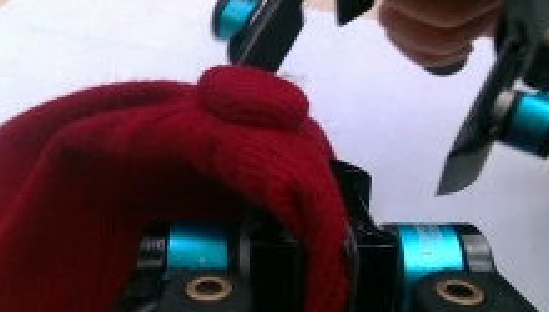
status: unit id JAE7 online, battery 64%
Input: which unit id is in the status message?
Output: JAE7
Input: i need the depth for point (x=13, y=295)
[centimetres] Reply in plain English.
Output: I'd estimate 9.6cm.
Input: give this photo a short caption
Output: red knitwear at a robot gripper
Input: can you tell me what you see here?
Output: a dark red knitted item is draped over black gripper parts with shiny blue fittings, with someone's fingers near the top right and a pale surface behind.
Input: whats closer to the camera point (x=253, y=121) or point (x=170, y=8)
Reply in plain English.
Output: That would be point (x=253, y=121).
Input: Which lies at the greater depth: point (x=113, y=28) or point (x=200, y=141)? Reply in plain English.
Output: point (x=113, y=28)
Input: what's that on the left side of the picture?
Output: a red knitted item
